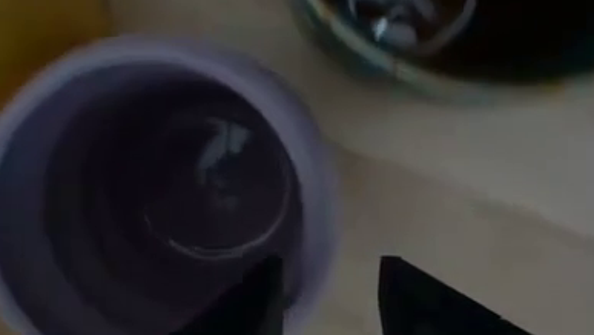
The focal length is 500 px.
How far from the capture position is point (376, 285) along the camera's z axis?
21.5cm

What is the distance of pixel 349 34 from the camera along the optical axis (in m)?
0.098

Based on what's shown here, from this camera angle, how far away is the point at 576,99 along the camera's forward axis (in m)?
0.210

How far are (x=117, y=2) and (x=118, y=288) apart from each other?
4.80 inches

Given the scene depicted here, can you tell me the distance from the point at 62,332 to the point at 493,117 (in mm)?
179

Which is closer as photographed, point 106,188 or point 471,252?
point 106,188

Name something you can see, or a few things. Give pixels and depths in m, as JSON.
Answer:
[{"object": "lilac ribbed mug", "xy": [154, 206], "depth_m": 0.194}]

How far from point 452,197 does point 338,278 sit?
0.060 m

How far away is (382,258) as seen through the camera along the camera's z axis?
110mm

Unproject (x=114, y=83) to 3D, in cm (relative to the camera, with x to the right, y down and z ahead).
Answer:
(-4.9, -2.2, 13.5)

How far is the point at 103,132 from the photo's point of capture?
0.158 meters

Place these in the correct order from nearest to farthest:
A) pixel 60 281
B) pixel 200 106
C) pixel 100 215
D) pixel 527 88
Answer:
pixel 527 88 → pixel 60 281 → pixel 100 215 → pixel 200 106

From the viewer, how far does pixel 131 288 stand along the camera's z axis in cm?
15.9

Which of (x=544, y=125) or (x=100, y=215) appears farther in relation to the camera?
(x=544, y=125)

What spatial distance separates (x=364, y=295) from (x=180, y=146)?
10.1 centimetres

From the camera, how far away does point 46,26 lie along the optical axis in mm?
149

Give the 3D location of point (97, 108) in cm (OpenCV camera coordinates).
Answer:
(-5.8, -1.7, 14.4)

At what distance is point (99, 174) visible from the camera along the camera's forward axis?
165 millimetres
